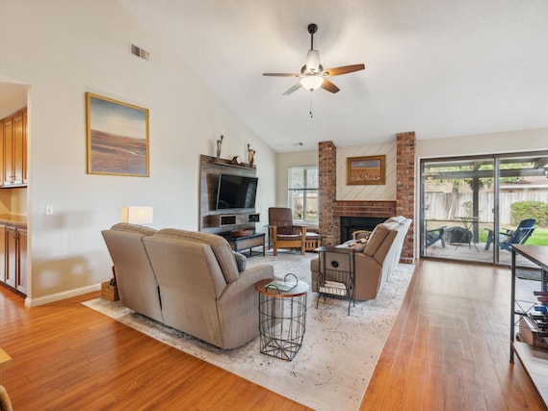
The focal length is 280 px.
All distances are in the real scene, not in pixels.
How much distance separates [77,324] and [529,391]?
3.76 metres

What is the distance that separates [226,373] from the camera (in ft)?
6.71

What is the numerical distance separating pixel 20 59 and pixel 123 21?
60.6 inches

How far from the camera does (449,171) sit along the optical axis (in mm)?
6132

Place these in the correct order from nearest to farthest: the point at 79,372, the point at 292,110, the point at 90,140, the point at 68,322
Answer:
the point at 79,372 < the point at 68,322 < the point at 90,140 < the point at 292,110

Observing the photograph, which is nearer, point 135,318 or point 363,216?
point 135,318

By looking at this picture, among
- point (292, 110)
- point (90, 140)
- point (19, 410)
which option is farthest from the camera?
point (292, 110)

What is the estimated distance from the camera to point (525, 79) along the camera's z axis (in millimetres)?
4190

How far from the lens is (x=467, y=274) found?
16.7 feet

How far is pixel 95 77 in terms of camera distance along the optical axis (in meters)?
3.69

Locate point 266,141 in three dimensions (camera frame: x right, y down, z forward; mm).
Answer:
(-215, -1684, 7377)

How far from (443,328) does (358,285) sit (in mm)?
912

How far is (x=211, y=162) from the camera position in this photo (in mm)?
5591

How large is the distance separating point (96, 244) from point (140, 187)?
1.03 m

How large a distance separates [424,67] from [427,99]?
0.86 m

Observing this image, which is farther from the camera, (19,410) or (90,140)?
(90,140)

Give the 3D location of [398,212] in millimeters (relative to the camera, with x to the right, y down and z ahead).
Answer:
(2629, 143, 6152)

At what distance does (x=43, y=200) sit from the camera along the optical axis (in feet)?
10.6

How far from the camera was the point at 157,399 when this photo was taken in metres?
1.77

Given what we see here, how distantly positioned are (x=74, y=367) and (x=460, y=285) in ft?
16.2

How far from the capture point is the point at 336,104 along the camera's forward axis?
5402mm

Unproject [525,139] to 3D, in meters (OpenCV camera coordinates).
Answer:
(4.62, -1.23, 5.44)

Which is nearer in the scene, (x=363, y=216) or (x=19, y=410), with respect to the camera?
(x=19, y=410)
